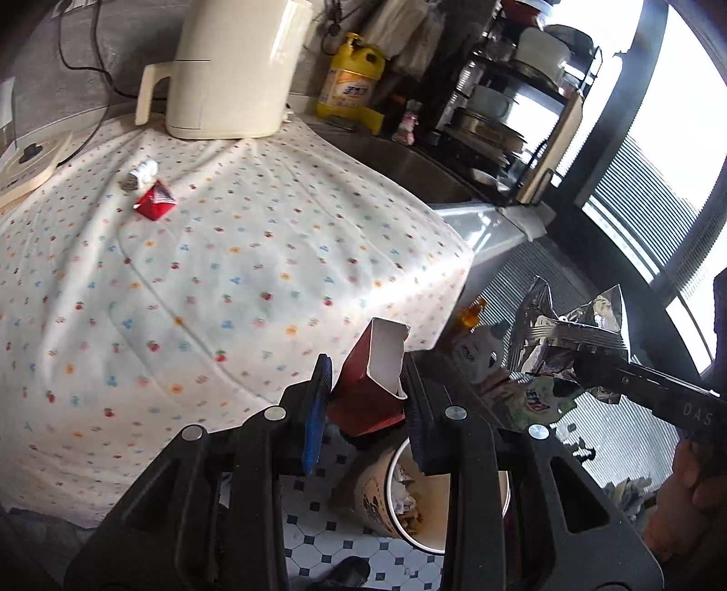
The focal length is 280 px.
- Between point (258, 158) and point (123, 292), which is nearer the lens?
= point (123, 292)
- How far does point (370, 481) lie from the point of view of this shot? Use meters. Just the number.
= 0.422
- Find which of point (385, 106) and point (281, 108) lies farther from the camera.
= point (385, 106)
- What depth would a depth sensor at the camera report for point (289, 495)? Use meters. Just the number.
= 0.770
